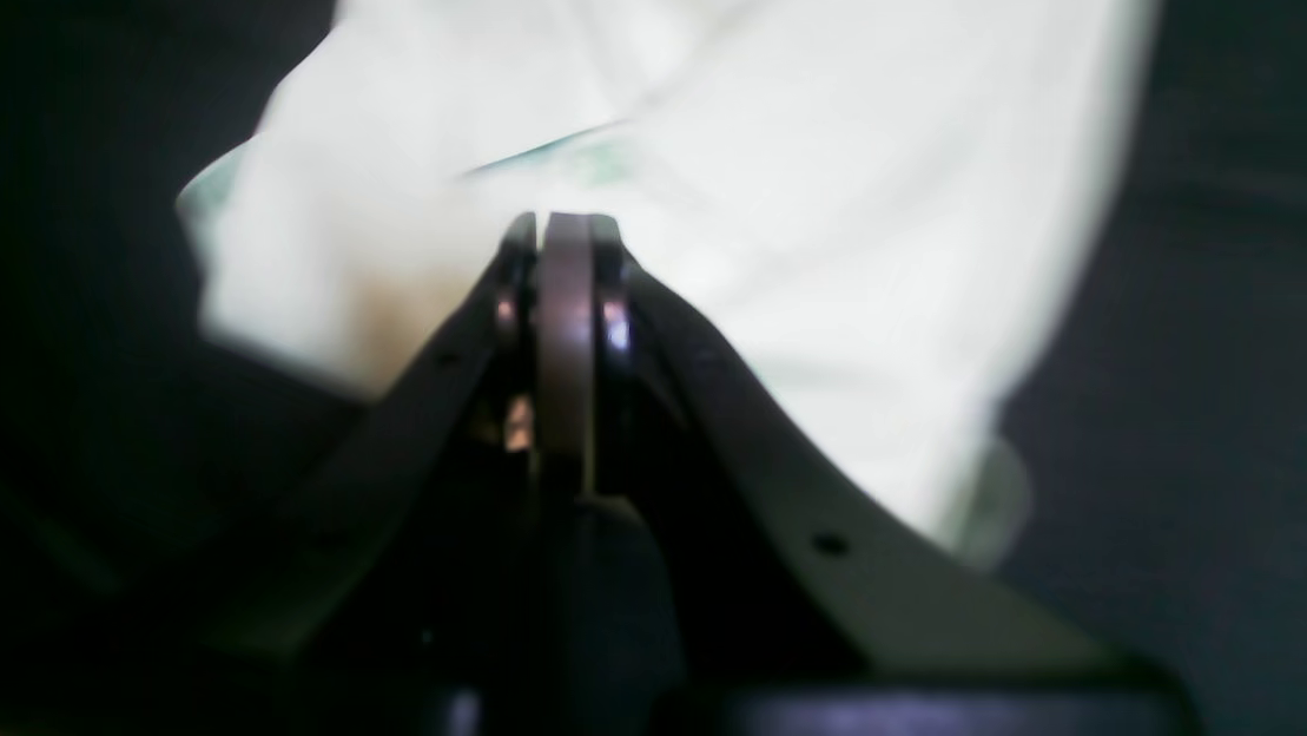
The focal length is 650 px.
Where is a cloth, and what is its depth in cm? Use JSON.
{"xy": [812, 83], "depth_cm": 18.9}
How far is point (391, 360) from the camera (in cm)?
22.1
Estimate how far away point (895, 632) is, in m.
0.048
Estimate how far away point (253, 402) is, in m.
0.241
